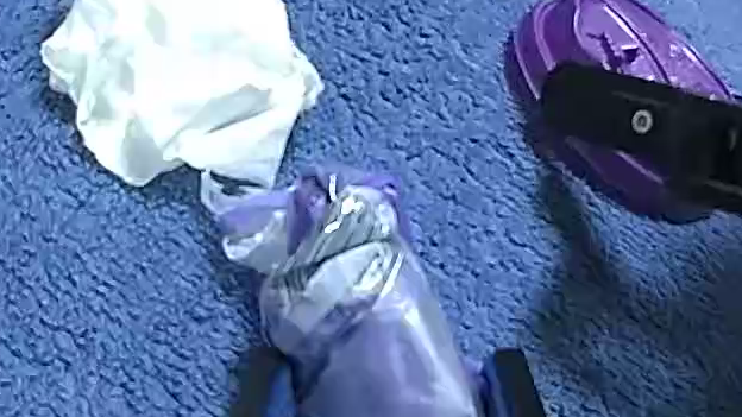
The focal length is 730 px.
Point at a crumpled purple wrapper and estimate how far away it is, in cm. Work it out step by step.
Position in the image: (366, 353)
Edge pixels: (284, 357), (436, 294)
Apparent span = sqrt((436 - 284)^2 + (357 - 294)^2) = 165 px
Actual span ≈ 2.6 cm
Distance = focal length * actual span / apparent span = 730 * 2.6 / 165 = 11.5 cm
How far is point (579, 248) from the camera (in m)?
0.180
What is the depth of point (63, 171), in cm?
13.5
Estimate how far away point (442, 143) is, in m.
0.183
